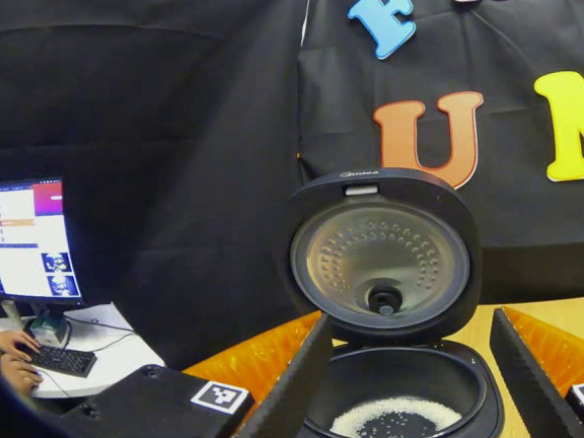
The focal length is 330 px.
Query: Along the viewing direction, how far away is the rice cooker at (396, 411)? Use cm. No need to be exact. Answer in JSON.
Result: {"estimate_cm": 32}
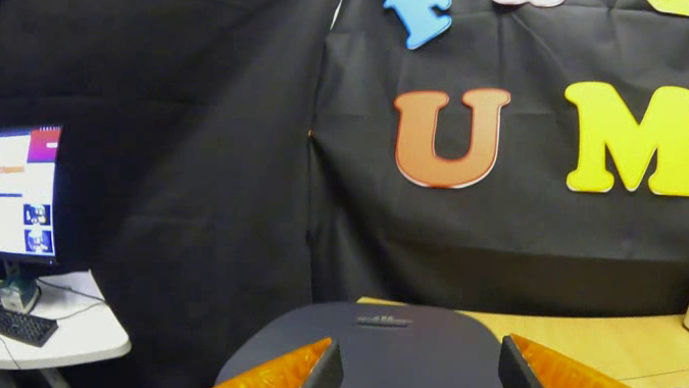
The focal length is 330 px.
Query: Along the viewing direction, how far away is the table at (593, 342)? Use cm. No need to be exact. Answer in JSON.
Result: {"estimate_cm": 40}
